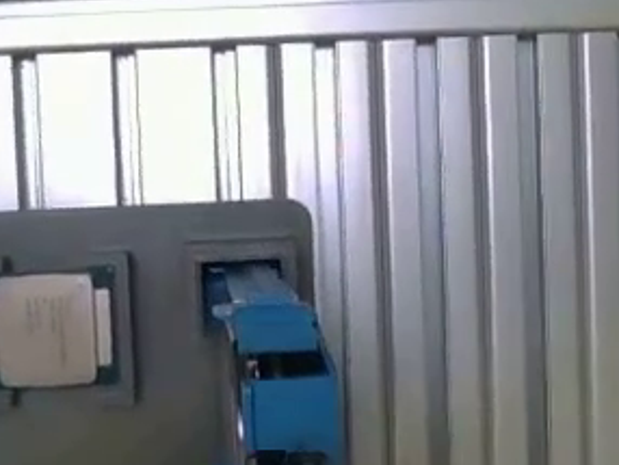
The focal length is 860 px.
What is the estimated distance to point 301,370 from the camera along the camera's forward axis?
0.182m

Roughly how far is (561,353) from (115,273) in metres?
0.179

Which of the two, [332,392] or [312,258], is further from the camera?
[312,258]

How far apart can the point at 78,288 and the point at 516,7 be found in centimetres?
20.2

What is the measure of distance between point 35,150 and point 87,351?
83mm

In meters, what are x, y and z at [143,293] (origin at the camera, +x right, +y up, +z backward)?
(-0.064, -0.023, -0.326)

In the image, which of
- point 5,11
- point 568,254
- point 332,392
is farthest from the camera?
point 568,254

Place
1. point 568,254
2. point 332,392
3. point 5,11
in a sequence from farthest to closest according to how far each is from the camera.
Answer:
point 568,254 → point 5,11 → point 332,392

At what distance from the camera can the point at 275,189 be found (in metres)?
0.337

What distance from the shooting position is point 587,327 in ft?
1.158

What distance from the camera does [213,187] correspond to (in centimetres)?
33.5

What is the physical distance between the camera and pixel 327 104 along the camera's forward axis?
339 mm

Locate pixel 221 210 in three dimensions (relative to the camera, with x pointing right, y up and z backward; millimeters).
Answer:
(-34, 8, -329)

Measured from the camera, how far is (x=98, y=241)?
0.324m

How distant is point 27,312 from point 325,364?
0.168 meters

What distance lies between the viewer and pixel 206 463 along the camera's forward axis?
332mm

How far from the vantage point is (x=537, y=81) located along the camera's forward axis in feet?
1.142

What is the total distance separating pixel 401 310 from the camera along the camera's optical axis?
0.344 meters

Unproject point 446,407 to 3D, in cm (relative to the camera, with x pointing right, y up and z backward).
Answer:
(5.4, -7.0, -34.8)

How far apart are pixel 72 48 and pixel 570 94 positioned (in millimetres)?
198

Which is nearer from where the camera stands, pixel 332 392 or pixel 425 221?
pixel 332 392

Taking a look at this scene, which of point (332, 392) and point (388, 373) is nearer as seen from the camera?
point (332, 392)

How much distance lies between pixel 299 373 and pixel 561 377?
0.201 metres
